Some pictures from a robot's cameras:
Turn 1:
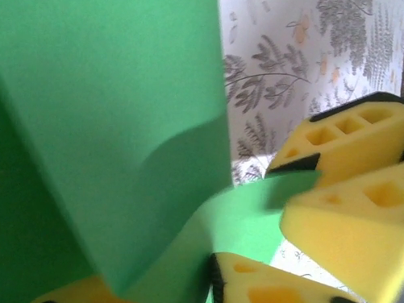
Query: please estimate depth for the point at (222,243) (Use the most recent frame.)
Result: The range from the camera to the point at (222,243) is 0.101 m.
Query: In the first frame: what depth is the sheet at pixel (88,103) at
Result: The sheet at pixel (88,103) lies at roughly 0.078 m from the camera.
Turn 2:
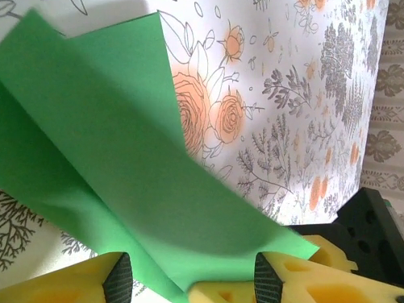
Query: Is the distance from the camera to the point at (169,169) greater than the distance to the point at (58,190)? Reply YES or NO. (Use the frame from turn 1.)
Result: YES.
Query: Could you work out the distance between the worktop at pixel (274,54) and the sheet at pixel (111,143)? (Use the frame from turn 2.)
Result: The distance from the worktop at pixel (274,54) to the sheet at pixel (111,143) is 0.158 m.
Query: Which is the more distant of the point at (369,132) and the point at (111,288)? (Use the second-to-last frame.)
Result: Looking at the point at (369,132) and the point at (111,288), the one further back is the point at (369,132).
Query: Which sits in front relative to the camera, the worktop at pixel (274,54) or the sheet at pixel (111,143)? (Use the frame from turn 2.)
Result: Of the two, the worktop at pixel (274,54) and the sheet at pixel (111,143), the one nearest the camera is the sheet.
